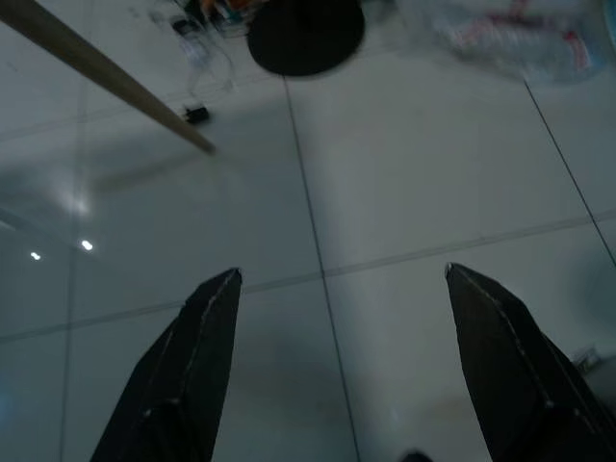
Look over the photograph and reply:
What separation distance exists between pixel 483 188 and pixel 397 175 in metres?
0.183

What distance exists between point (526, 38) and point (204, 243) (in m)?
0.832

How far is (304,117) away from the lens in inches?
37.19

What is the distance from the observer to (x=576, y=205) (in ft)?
2.661

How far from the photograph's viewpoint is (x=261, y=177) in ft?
2.959

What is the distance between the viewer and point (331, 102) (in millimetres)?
949

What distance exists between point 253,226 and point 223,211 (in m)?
0.080

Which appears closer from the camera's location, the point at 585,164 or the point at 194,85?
the point at 585,164

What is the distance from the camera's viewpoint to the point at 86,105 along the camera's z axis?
105.1 centimetres

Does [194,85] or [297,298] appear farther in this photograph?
[194,85]

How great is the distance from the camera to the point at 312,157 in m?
0.905

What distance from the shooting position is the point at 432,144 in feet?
2.883

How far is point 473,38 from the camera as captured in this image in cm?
87.3

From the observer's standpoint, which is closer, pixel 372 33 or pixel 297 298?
pixel 297 298

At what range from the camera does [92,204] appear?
3.051ft

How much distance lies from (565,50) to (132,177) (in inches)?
40.55

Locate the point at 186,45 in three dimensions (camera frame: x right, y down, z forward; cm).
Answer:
(-34.9, -51.4, 108.6)

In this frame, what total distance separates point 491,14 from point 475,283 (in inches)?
36.78

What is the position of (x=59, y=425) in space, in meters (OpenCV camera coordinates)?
(-0.508, 0.395, 0.784)

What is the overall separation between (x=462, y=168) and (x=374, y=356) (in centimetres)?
44.2

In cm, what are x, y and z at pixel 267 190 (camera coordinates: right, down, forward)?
(-10.1, -9.0, 89.0)
